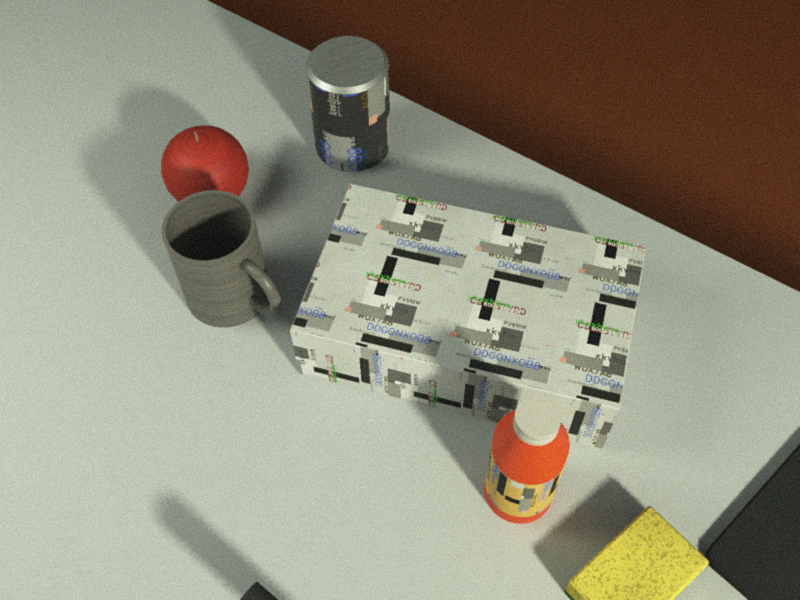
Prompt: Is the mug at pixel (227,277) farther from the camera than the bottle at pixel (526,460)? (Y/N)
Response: Y

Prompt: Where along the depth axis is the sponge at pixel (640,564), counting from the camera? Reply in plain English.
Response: 64.0cm from the camera.

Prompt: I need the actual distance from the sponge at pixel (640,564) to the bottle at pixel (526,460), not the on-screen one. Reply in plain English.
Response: roughly 12.1cm

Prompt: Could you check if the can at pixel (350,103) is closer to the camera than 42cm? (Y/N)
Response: N

